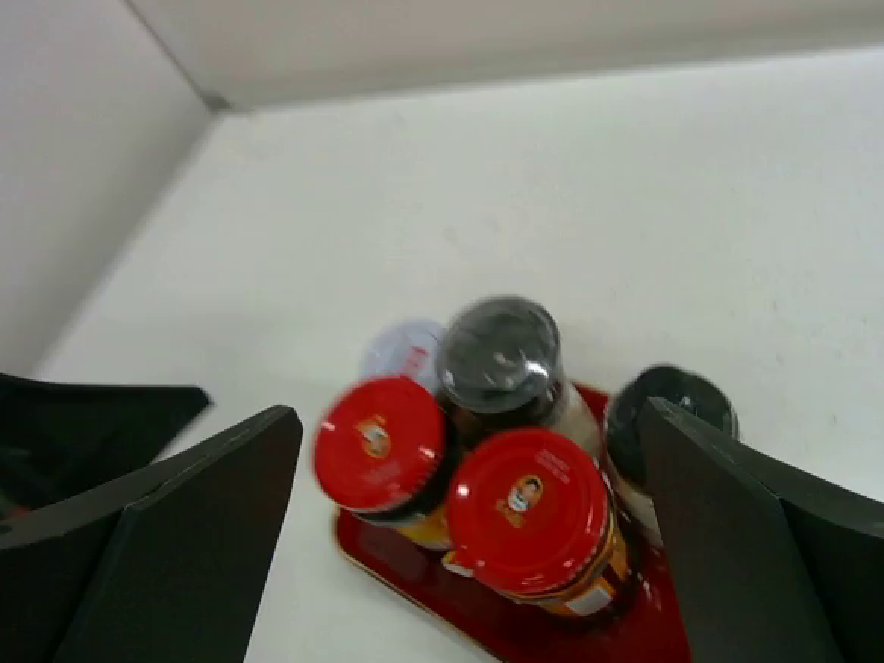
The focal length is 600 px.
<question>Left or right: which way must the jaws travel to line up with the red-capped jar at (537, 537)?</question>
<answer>right</answer>
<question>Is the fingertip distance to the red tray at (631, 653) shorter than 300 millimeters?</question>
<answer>yes</answer>
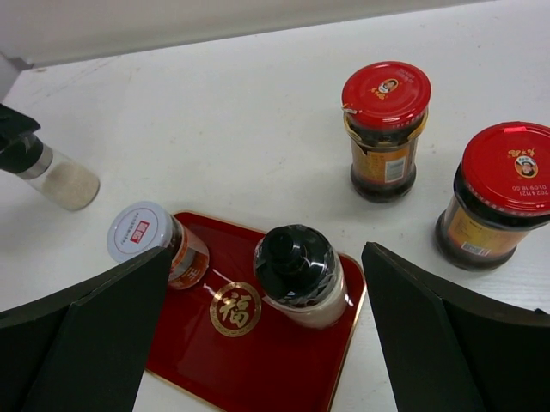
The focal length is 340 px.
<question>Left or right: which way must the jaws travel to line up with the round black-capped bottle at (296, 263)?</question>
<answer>right</answer>
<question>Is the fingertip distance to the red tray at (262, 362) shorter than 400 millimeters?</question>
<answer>yes</answer>
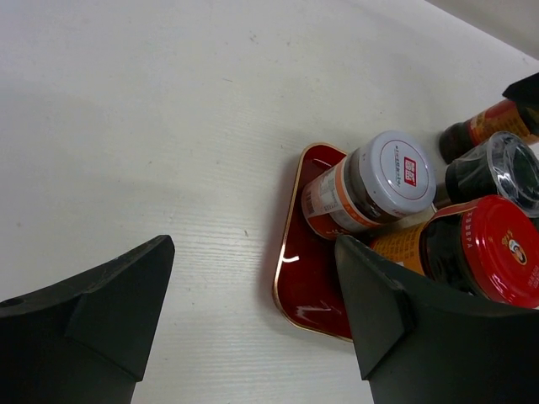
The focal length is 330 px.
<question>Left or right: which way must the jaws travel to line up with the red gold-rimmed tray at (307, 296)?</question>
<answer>right</answer>
